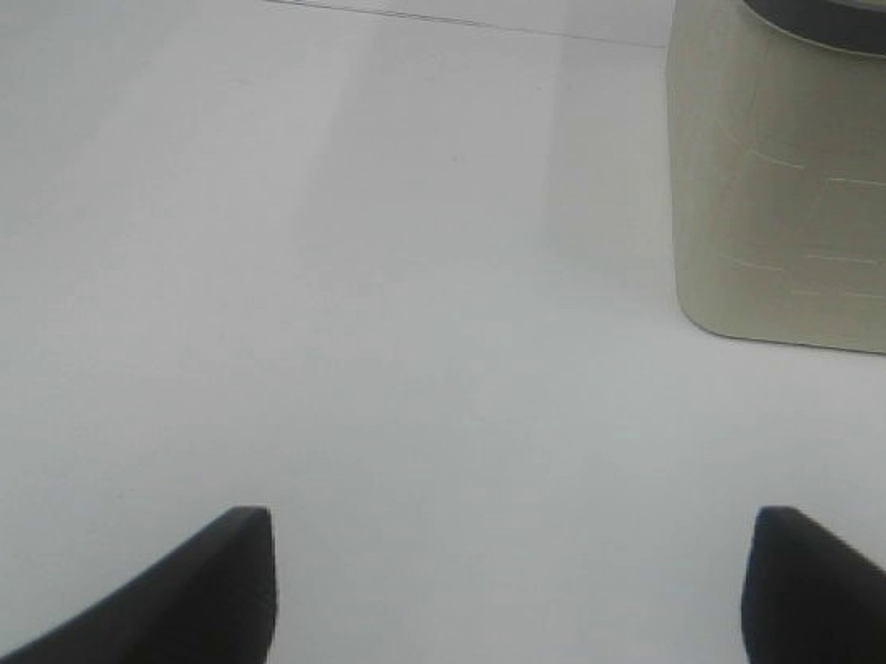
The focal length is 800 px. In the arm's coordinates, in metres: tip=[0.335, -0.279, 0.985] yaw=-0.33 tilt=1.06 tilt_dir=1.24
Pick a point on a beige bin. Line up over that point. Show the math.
Beige bin: pixel (849, 193)
Where the gripper would land: below the image
Gap right in the image ~ 0.163 m
Gap up in the image ~ 0.248 m
Image right, in the arm's axes = (cos(yaw), sin(yaw)) = (cos(-0.33), sin(-0.33)) = (0.946, -0.324)
Image up, in the arm's axes = (-sin(yaw), cos(yaw)) = (0.324, 0.946)
Move = gap right * image right + gap up * image up = 0.163 * (0.946, -0.324) + 0.248 * (0.324, 0.946) = (0.235, 0.182) m
New position = tip + move = (0.335, -0.279) + (0.235, 0.182) = (0.570, -0.097) m
Distance to move = sqrt(0.235**2 + 0.182**2) = 0.297 m
Lined up already (within 0.02 m)? 0.297 >= 0.02, so no
